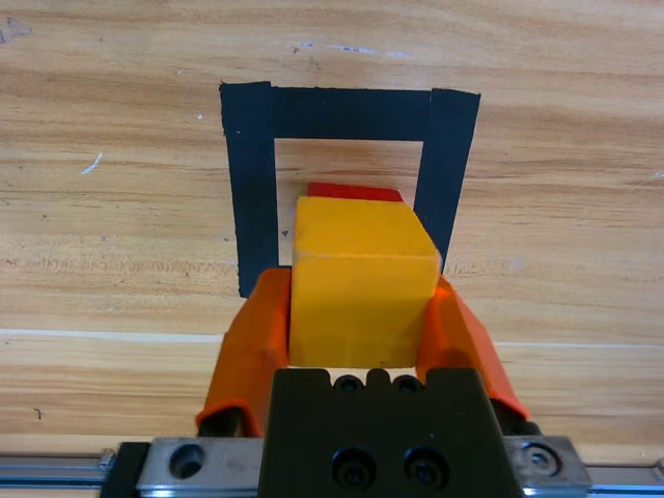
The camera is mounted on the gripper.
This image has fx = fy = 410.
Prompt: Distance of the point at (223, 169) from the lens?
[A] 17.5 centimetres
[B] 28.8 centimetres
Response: [A] 17.5 centimetres

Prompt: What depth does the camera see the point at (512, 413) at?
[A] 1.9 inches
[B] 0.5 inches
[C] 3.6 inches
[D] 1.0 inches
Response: [C] 3.6 inches

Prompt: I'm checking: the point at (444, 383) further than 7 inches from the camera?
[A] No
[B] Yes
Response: [A] No

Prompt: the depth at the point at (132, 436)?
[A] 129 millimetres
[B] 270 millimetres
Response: [B] 270 millimetres

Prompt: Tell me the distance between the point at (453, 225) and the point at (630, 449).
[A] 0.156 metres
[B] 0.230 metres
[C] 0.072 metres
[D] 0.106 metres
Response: [B] 0.230 metres

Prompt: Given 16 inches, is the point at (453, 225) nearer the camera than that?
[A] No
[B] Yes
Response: [B] Yes

